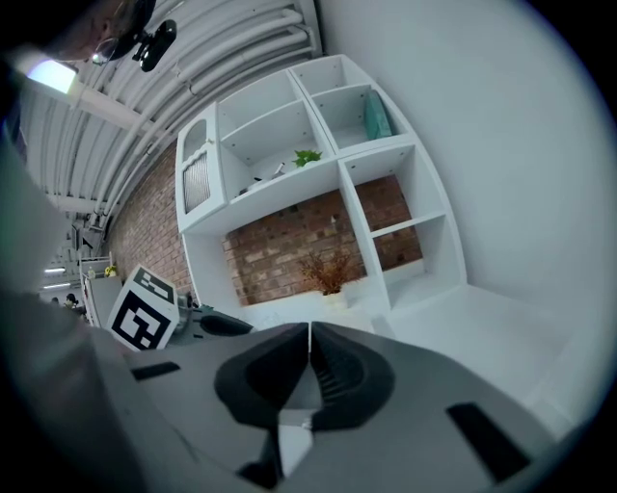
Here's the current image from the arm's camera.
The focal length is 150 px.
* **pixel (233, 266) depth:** 819 mm.
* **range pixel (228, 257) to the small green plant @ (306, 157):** 709 mm.
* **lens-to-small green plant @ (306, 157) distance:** 481 mm.
